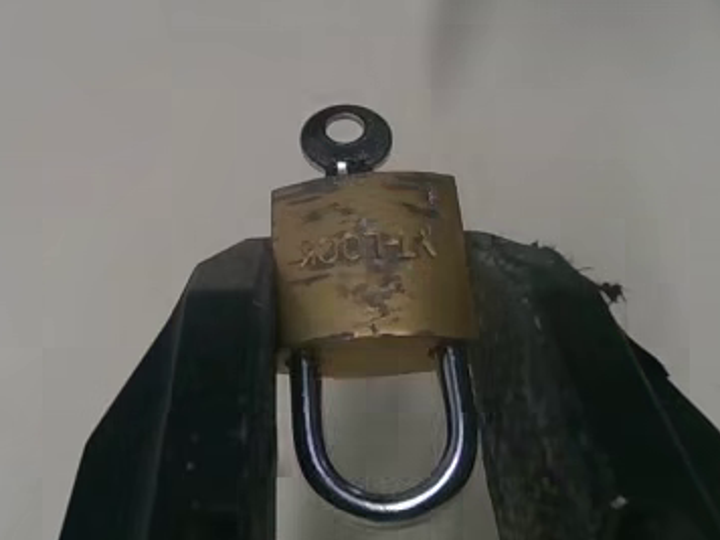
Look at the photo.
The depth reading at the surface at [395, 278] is 88 millimetres.
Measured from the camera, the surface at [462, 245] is 93 millimetres away.
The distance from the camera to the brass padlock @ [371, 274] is 89 millimetres.
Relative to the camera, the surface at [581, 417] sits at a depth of 67 millimetres.
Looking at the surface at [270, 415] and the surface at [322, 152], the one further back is the surface at [322, 152].
